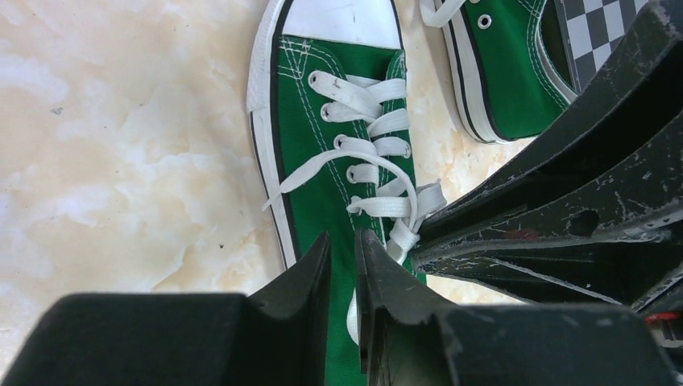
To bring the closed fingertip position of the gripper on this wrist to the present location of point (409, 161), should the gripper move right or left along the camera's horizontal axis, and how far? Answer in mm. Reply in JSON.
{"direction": "right", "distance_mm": 33}

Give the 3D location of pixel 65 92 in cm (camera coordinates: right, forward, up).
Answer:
(-12.7, 15.5, 4.5)

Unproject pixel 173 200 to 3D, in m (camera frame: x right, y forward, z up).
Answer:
(-0.089, 0.178, -0.004)

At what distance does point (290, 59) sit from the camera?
0.173m

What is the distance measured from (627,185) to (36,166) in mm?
218

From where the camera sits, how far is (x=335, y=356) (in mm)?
180

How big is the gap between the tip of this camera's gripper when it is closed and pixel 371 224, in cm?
2.3

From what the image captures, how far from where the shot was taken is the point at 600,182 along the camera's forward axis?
0.097 metres

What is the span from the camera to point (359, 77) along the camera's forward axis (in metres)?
0.181

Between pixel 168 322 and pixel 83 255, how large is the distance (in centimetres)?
16.7

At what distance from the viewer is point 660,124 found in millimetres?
105

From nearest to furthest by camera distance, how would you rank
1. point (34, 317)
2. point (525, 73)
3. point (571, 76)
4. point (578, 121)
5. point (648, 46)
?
point (648, 46)
point (578, 121)
point (34, 317)
point (525, 73)
point (571, 76)

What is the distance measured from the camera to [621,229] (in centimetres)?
8.8

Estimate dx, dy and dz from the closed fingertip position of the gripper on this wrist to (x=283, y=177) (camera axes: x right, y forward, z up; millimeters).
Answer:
(-33, 30, 27)

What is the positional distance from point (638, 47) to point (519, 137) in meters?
0.175

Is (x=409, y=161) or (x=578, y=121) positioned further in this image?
(x=409, y=161)

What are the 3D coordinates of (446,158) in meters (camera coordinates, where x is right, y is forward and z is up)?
(0.078, 0.273, 0.027)

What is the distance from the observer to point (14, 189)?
0.148 metres

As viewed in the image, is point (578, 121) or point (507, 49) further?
point (507, 49)

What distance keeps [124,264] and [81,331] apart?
16.2 cm

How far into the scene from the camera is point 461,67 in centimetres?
25.9

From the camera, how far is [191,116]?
181mm

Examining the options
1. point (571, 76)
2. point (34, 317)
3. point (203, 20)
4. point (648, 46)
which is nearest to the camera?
point (648, 46)

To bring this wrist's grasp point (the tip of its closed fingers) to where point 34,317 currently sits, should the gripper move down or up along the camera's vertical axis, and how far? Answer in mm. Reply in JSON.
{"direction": "down", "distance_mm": 35}

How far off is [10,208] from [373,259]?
0.515 ft

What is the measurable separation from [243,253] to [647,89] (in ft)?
0.607
